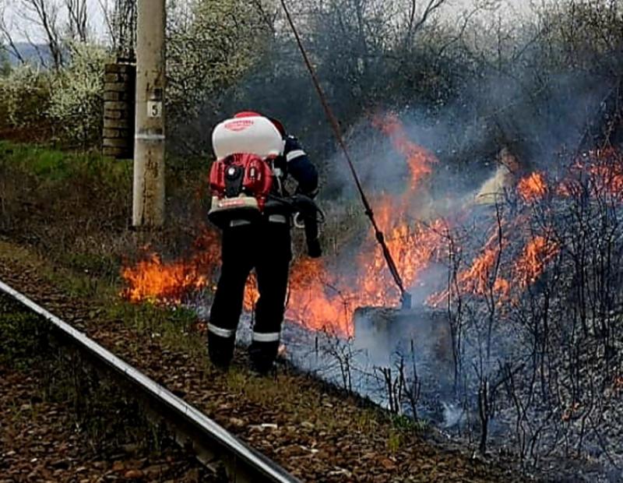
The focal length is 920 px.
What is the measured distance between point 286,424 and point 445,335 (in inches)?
103

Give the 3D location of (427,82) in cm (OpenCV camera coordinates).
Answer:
(160, -219, 1271)

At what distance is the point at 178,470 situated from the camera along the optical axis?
5.21m

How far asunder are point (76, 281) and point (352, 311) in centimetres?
343

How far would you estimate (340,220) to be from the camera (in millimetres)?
11688

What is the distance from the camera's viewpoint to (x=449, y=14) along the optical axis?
13.7 meters

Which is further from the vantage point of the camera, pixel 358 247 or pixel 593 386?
pixel 358 247

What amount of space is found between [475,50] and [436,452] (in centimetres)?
794

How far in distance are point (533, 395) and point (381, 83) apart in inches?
295

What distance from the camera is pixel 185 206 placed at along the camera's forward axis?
13.8 meters

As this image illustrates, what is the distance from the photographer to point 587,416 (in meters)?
6.21

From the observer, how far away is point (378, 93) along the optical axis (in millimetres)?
13430

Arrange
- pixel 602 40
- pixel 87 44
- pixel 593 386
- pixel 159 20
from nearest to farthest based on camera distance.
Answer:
pixel 593 386, pixel 602 40, pixel 159 20, pixel 87 44

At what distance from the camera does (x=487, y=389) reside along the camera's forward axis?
6.89 metres

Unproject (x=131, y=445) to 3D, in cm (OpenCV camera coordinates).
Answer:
(-108, 123, 555)

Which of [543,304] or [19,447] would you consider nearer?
[19,447]

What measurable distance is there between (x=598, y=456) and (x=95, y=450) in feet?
10.2

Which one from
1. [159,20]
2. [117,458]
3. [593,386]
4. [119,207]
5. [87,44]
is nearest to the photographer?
[117,458]

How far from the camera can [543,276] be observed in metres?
8.28

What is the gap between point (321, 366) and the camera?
8.02m

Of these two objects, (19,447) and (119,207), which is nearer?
(19,447)

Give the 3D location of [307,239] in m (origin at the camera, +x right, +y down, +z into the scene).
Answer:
(-0.03, -0.01, 6.97)

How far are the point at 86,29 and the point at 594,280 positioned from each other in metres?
29.7
